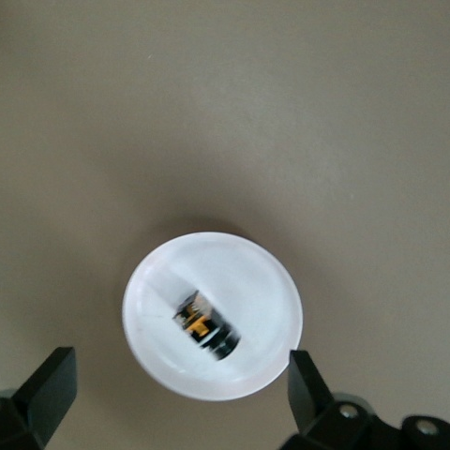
Prompt: Is the plate seen at (246, 283) leftward or rightward of the gripper?
Response: right

Prompt: Along the approach axis, how far is the plate seen at (246, 283) ahead of the jaws, in centimetres?
Response: 20.6

